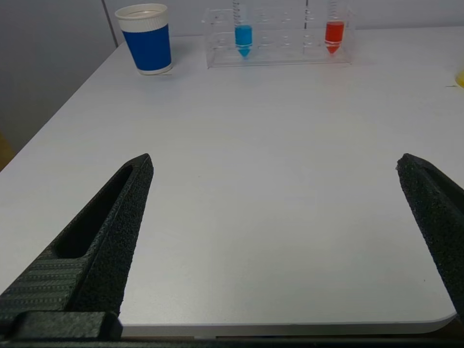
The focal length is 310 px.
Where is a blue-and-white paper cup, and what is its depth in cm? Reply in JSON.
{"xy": [142, 18], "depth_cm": 45.6}
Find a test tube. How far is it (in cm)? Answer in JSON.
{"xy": [243, 34], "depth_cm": 50.7}
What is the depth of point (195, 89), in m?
0.475
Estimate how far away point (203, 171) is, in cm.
32.7
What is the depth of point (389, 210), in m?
0.278
